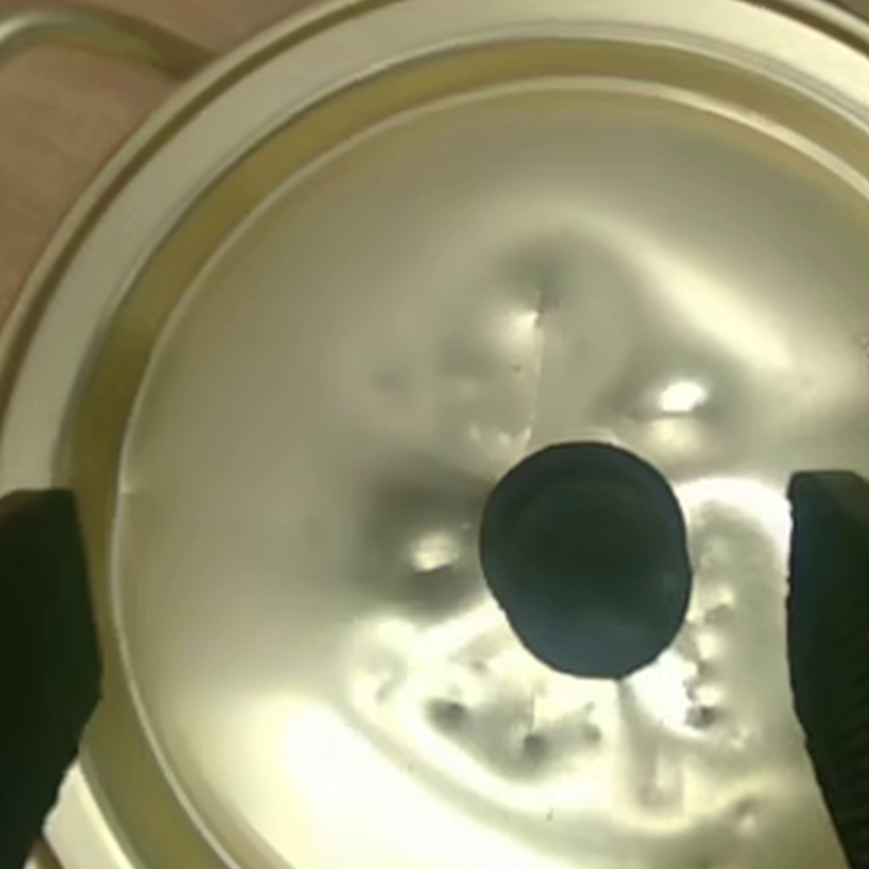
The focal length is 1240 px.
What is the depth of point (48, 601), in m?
0.11
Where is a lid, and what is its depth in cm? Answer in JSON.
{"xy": [336, 364], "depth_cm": 17.2}
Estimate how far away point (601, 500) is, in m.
0.14
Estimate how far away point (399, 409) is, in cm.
17.0
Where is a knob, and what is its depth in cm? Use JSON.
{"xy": [586, 560], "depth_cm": 14.3}
